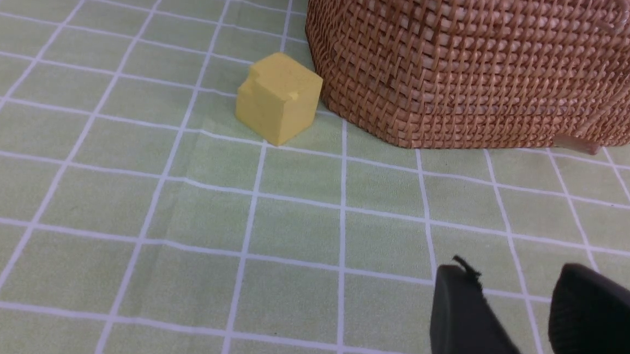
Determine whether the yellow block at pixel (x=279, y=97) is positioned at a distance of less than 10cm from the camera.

no

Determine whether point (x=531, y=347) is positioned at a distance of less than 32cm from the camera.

yes

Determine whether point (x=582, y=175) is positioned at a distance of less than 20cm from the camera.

no

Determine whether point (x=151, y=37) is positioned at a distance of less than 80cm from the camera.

yes

